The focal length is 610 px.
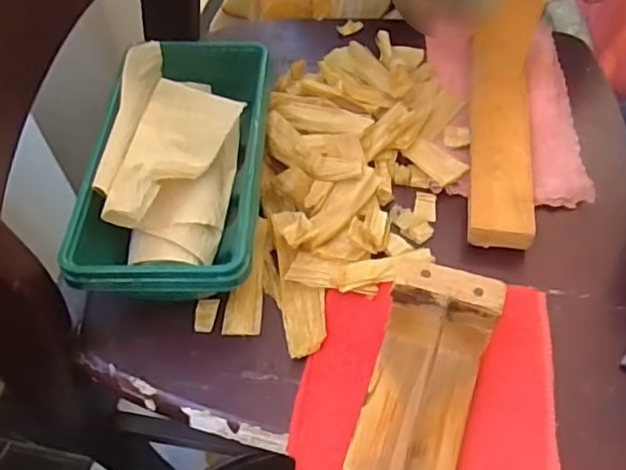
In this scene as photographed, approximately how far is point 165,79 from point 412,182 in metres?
0.210

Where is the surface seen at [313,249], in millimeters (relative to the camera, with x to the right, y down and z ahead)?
(1, 10, 421)

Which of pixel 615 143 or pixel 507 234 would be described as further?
pixel 615 143

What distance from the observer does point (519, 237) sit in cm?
41.5

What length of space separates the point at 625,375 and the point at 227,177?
307 mm

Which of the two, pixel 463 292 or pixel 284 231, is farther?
pixel 284 231

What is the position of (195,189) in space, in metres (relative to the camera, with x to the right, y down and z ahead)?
(-0.083, -0.033, 0.440)

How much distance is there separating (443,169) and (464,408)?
0.185m

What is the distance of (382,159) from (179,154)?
0.154 meters

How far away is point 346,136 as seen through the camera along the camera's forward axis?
0.467 meters

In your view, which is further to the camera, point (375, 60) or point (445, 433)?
point (375, 60)

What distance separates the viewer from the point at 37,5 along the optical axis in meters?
0.397

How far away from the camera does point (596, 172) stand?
471mm

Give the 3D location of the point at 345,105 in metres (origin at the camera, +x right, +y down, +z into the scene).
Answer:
(0.027, -0.106, 0.497)

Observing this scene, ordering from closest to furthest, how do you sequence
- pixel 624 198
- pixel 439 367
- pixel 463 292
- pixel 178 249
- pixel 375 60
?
pixel 463 292 → pixel 439 367 → pixel 178 249 → pixel 624 198 → pixel 375 60

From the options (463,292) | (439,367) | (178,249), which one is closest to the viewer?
(463,292)

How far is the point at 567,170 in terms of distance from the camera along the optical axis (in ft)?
1.520

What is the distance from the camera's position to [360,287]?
405 mm

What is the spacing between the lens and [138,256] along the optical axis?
0.414 m

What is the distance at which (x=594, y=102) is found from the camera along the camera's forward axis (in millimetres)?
513

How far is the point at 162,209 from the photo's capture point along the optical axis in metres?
0.427

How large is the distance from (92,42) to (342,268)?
39.0 centimetres

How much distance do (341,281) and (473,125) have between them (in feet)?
0.586
